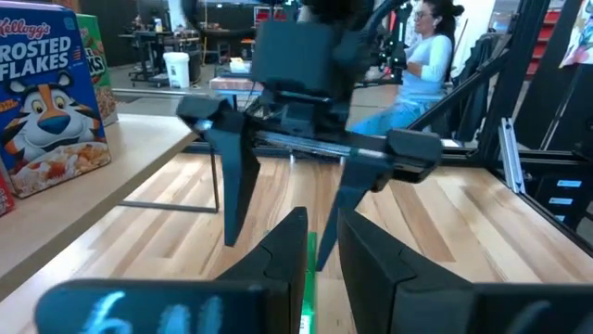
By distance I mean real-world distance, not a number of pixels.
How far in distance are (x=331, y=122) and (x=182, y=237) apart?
0.297 metres

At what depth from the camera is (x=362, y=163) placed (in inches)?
7.43

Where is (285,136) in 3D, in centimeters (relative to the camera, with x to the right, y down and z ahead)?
(-0.9, -2.4, 21.8)

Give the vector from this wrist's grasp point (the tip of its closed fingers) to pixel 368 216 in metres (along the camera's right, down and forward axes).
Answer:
(0.099, 0.053, 0.359)

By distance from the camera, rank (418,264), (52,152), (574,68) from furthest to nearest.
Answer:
(574,68) > (52,152) > (418,264)

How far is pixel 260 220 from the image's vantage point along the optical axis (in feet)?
1.485

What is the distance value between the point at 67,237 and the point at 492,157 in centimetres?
71.1

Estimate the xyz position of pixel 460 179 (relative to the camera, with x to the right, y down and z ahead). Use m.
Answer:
(0.327, 0.019, 0.601)

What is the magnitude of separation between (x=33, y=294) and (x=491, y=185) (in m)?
0.714

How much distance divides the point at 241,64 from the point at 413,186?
1782mm

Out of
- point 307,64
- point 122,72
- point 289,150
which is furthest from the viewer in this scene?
point 122,72

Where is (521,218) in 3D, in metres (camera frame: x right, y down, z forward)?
(0.356, 0.077, 0.475)

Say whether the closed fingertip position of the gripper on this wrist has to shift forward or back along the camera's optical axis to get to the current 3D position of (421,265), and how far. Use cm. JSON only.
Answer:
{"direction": "back", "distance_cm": 4.5}

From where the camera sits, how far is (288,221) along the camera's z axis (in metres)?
0.090

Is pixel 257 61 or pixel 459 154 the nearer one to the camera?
pixel 257 61

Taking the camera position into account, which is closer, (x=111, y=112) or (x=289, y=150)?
(x=111, y=112)

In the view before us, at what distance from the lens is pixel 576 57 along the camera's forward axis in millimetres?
2405

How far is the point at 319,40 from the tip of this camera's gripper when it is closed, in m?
0.097

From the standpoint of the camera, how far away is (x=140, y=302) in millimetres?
35

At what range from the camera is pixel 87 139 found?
0.243 meters

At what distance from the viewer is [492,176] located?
614 millimetres

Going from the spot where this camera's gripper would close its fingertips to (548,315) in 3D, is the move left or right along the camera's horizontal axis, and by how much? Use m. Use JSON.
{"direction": "right", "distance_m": 0.020}

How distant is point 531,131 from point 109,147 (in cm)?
357.7

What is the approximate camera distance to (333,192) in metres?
0.538

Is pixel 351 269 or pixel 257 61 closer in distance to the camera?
pixel 351 269

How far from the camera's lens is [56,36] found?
210mm

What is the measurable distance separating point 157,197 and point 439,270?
0.515 metres
